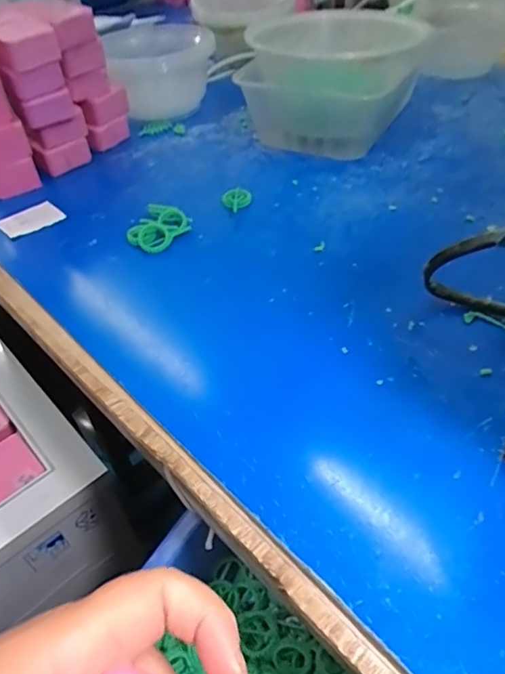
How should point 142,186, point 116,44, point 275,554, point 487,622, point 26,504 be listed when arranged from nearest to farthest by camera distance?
1. point 487,622
2. point 275,554
3. point 26,504
4. point 142,186
5. point 116,44

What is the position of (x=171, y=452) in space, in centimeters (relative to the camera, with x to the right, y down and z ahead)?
(-4.2, 6.0, 26.7)

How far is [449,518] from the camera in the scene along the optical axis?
0.761ft

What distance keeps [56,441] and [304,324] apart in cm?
26.9

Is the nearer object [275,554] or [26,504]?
[275,554]

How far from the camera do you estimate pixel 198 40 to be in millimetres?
553

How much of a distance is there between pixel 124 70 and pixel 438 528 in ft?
1.654

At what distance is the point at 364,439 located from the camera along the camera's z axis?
26.2 cm

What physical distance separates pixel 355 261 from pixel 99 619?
0.942 feet

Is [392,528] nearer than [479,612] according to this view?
No

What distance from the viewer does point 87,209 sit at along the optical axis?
454 millimetres

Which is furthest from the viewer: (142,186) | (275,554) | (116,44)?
(116,44)

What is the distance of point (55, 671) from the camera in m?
0.143

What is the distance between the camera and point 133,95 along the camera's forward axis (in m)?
0.528

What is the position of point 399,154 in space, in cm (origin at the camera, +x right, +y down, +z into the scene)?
(13.9, -17.3, 48.7)

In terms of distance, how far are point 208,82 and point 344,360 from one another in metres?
0.425

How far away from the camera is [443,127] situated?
52.3 cm

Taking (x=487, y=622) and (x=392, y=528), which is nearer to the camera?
(x=487, y=622)

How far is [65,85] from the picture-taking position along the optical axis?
46.3 cm

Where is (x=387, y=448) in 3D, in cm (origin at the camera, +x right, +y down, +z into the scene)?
(6.8, 5.6, 25.8)

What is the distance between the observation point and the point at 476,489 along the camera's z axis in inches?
9.48

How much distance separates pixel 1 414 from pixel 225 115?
1.297ft

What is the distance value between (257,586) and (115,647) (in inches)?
7.65
